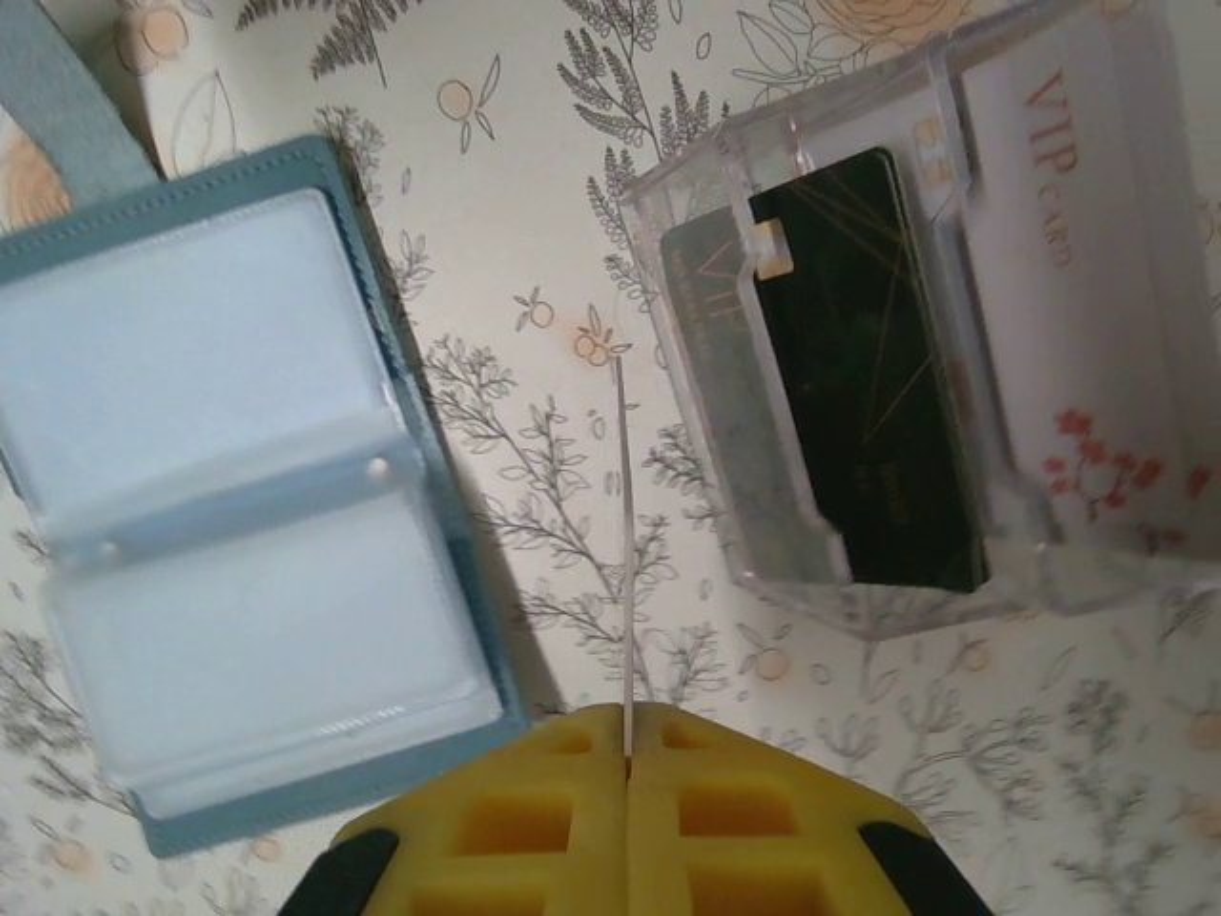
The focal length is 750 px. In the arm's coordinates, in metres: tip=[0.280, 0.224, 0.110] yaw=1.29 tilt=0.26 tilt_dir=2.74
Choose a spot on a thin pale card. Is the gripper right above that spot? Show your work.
Thin pale card: at (628, 588)
Where the gripper would land: (606, 530)
Gap right in the image: about 0.005 m
Gap up in the image: about -0.015 m
Image right, in the arm's axes = (cos(yaw), sin(yaw)) = (cos(1.29), sin(1.29)) = (0.277, 0.961)
Image up, in the arm's axes = (-sin(yaw), cos(yaw)) = (-0.961, 0.277)
Move = gap right * image right + gap up * image up = 0.005 * (0.277, 0.961) + (-0.015) * (-0.961, 0.277) = (0.016, 0.001) m
New position = tip + move = (0.280, 0.224) + (0.016, 0.001) = (0.296, 0.225) m
Length of the move = sqrt(0.016^2 + 0.001^2) = 0.016 m
Lined up (within 0.02 m)? 0.016 < 0.02, so yes
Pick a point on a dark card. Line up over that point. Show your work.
Dark card: at (869, 363)
Where the gripper would land: (606, 530)
Gap right in the image: about 0.051 m
Gap up in the image: about 0.043 m
Image right, in the arm's axes = (cos(yaw), sin(yaw)) = (cos(1.29), sin(1.29)) = (0.277, 0.961)
Image up, in the arm's axes = (-sin(yaw), cos(yaw)) = (-0.961, 0.277)
Move = gap right * image right + gap up * image up = 0.051 * (0.277, 0.961) + 0.043 * (-0.961, 0.277) = (-0.027, 0.061) m
New position = tip + move = (0.280, 0.224) + (-0.027, 0.061) = (0.253, 0.285) m
Length of the move = sqrt((-0.027)^2 + 0.061^2) = 0.067 m
Lined up already (within 0.02 m)? 0.067 >= 0.02, so no
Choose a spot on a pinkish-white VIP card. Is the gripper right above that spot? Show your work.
Pinkish-white VIP card: at (1080, 287)
Where the gripper would land: (606, 530)
Gap right in the image: about 0.081 m
Gap up in the image: about 0.057 m
Image right, in the arm's axes = (cos(yaw), sin(yaw)) = (cos(1.29), sin(1.29)) = (0.277, 0.961)
Image up, in the arm's axes = (-sin(yaw), cos(yaw)) = (-0.961, 0.277)
Move = gap right * image right + gap up * image up = 0.081 * (0.277, 0.961) + 0.057 * (-0.961, 0.277) = (-0.032, 0.094) m
New position = tip + move = (0.280, 0.224) + (-0.032, 0.094) = (0.248, 0.318) m
Length of the move = sqrt((-0.032)^2 + 0.094^2) = 0.099 m
Lined up (within 0.02 m)? 0.099 >= 0.02, so no
